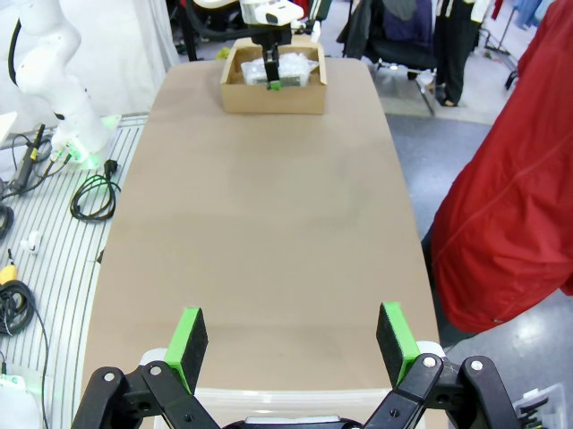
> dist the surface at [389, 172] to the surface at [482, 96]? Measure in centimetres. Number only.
248.1
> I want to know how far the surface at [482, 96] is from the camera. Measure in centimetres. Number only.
236.5
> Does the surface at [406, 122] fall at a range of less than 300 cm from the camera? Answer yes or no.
yes
